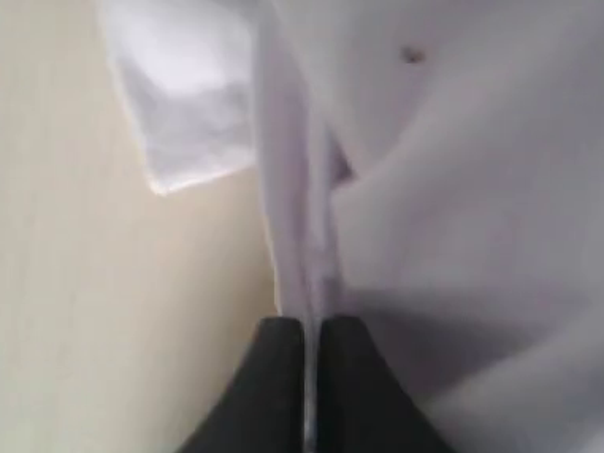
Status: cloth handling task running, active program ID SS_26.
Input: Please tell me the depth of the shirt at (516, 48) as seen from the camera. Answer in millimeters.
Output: 118mm.
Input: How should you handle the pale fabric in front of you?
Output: Pinch a fold gently and lift it slowly so that it doesn't slip or snag.
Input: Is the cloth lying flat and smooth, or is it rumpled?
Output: It is rumpled, with loose folds and creases.
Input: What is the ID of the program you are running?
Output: SS_26
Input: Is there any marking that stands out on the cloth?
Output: Yes, there is a small dark brownish spot on it, near the top of the view.
